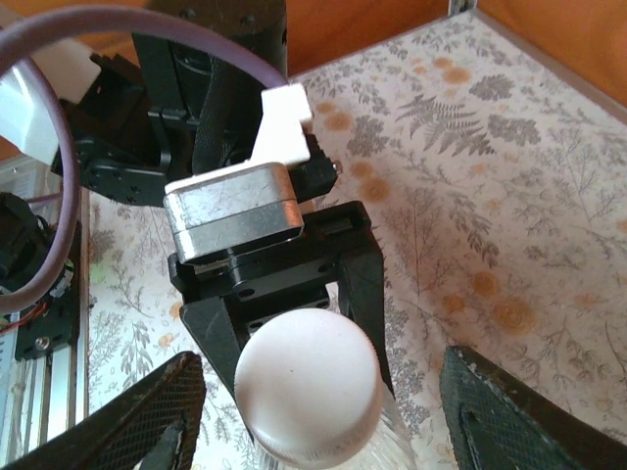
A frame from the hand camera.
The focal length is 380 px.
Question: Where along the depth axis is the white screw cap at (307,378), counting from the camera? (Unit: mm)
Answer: approximately 98 mm

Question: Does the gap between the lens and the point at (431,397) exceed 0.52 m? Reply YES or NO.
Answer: NO

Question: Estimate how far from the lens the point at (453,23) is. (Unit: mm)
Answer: approximately 660 mm

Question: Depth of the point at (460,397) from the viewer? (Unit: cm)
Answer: approximately 8.2 cm

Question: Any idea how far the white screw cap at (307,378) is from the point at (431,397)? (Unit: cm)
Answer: approximately 28.9 cm

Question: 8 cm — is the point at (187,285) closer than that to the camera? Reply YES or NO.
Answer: NO

